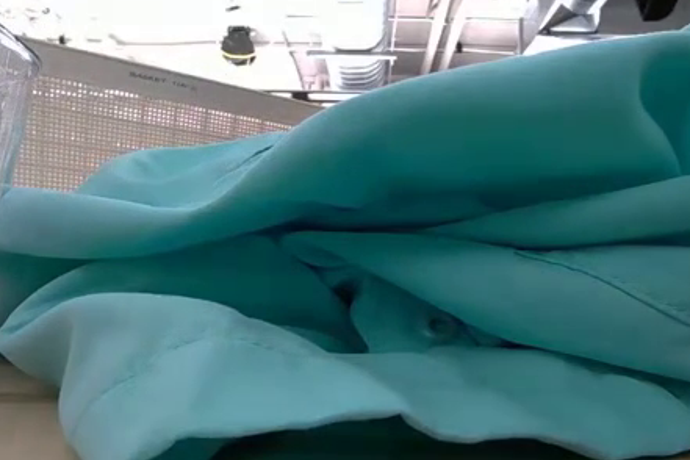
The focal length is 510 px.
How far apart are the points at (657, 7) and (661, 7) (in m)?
0.003
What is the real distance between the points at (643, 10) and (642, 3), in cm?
0.9
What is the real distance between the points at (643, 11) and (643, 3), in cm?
1.2
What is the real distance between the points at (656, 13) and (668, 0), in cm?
1.4
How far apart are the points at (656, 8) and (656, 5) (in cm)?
0.4
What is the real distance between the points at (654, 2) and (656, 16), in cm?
1.7
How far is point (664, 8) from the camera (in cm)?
45.5
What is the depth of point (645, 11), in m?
0.463
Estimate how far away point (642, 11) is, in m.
0.469
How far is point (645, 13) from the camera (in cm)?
46.3
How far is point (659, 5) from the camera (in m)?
0.453
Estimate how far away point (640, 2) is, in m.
0.474
